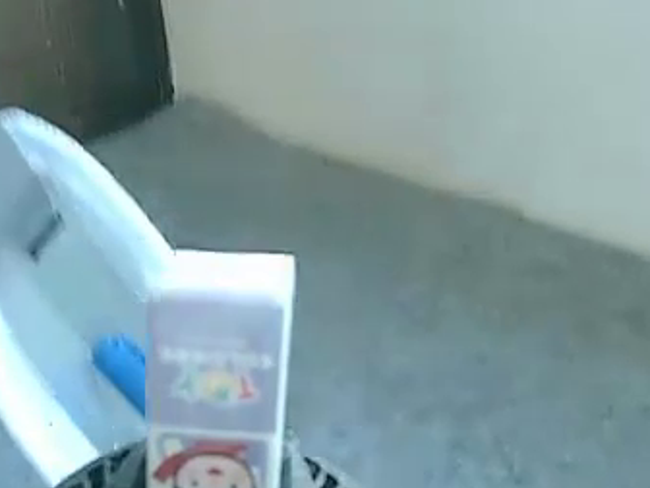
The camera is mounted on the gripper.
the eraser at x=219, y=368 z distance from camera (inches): 4.3
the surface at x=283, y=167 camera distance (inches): 28.0
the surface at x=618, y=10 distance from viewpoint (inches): 20.4
